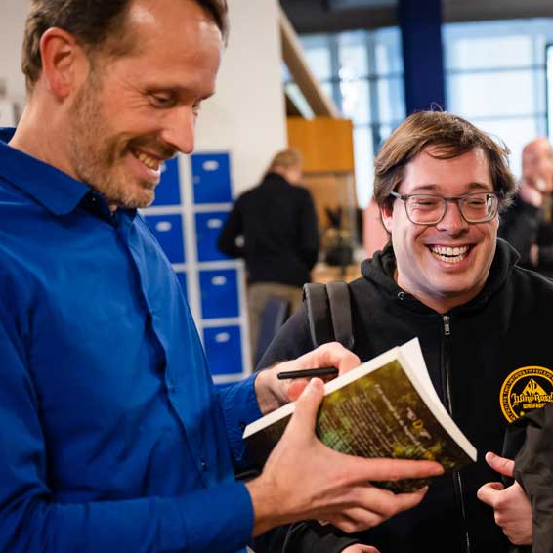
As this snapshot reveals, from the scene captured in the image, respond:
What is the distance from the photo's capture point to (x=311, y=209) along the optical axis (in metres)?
6.59

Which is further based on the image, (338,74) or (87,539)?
(338,74)

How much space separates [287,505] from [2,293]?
0.40 metres

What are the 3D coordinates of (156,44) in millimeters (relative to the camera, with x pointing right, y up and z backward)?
(-145, 281, -1170)

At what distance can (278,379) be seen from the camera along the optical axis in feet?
4.68

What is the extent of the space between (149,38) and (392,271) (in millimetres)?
898

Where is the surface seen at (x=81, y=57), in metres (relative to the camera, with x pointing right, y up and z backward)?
(-0.24, 0.27, -1.17)

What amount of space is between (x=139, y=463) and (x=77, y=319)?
0.19 m

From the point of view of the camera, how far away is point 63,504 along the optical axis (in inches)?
39.6

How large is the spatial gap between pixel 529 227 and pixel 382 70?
38.9 ft

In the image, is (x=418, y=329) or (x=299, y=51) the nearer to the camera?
(x=418, y=329)

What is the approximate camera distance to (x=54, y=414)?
42.4 inches

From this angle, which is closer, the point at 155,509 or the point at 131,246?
the point at 155,509

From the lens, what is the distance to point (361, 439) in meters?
1.14

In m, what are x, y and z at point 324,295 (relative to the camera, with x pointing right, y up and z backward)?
(0.09, -0.04, -1.82)

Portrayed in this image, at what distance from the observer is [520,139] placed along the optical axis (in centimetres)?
1726

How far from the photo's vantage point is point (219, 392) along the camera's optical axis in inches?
58.7

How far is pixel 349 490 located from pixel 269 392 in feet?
1.18

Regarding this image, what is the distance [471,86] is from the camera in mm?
17131

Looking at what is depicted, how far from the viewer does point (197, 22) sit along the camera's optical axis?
1205 millimetres

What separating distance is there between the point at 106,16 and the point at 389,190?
886mm

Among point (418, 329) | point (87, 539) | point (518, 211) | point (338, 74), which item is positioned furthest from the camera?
point (338, 74)

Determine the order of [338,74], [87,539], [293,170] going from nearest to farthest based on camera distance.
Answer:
1. [87,539]
2. [293,170]
3. [338,74]
